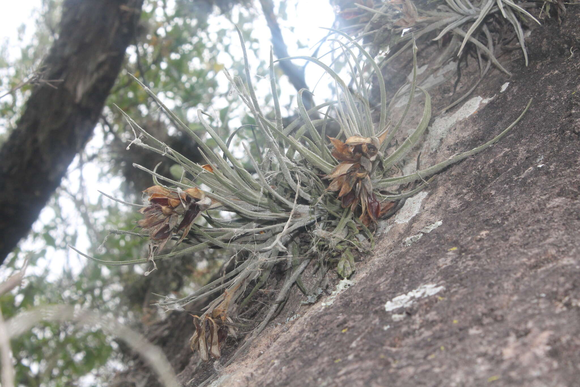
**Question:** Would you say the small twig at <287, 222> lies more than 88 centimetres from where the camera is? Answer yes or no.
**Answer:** no

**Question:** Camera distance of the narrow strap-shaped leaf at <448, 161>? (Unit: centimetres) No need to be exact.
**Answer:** 57 centimetres

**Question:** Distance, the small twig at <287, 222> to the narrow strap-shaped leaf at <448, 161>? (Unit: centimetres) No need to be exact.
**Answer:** 18 centimetres

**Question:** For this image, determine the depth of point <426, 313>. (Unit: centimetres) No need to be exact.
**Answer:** 43 centimetres

